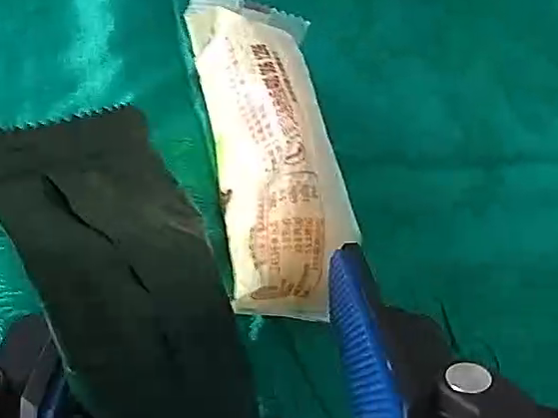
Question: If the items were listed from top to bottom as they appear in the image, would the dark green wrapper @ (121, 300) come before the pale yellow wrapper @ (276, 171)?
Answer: no

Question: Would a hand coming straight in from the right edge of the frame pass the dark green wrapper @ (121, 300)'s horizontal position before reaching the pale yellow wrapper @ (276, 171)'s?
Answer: no

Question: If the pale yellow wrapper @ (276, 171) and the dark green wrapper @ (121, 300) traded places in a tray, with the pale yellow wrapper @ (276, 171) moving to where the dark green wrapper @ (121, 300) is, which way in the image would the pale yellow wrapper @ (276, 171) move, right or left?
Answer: left

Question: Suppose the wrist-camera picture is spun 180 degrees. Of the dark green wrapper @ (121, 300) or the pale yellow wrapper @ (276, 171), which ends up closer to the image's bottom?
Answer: the pale yellow wrapper

